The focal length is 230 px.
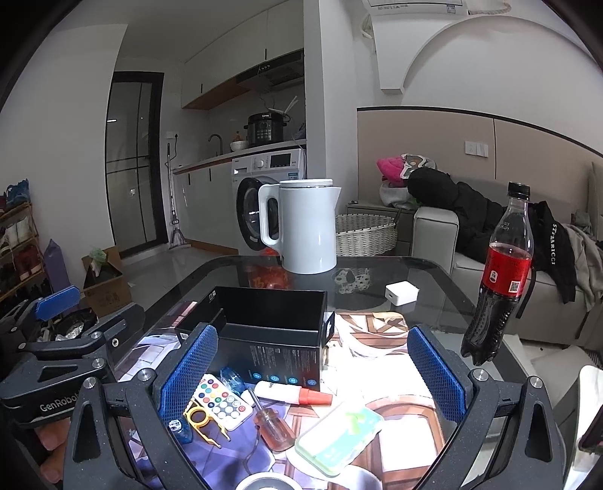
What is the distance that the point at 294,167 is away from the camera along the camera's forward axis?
1.267 meters

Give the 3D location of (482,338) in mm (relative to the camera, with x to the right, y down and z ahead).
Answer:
(226, 103, 233)

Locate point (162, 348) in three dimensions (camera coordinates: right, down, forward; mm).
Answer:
(-236, 137, 292)

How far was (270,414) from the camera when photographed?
0.183 meters

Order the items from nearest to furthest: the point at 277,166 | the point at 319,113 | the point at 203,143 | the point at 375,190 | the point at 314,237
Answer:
the point at 314,237 < the point at 319,113 < the point at 277,166 < the point at 375,190 < the point at 203,143

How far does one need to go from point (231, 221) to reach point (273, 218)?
65.6cm

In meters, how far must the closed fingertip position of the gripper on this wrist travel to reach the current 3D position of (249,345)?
0.124

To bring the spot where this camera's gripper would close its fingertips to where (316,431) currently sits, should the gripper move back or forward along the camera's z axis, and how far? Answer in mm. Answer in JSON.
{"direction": "forward", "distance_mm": 43}

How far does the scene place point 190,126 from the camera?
2130mm

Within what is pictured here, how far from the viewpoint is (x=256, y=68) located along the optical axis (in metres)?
1.387

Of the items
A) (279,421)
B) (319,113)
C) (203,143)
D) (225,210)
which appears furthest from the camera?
(203,143)

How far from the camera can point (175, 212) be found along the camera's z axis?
2.261m

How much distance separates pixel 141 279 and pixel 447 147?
256.5cm

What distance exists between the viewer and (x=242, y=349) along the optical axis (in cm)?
22.6

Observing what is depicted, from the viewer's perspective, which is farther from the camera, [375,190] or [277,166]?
[375,190]

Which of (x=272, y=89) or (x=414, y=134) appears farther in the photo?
(x=272, y=89)

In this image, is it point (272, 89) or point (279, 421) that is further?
point (272, 89)

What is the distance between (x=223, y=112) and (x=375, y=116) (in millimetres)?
1757

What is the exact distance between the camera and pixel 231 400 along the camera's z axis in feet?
0.704

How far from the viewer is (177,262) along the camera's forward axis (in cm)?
193.0

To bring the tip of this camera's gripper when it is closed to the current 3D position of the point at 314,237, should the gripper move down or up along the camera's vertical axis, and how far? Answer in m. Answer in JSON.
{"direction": "up", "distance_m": 0.093}

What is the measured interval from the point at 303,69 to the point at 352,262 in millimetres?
1732

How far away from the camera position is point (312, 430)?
0.570ft

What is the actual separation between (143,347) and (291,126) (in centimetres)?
180.7

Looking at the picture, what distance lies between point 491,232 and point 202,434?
1162mm

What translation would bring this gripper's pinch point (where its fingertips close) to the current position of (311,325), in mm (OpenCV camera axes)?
(-2, 58, 203)

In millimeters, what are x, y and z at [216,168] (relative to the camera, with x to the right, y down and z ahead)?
(-819, -793, 1739)
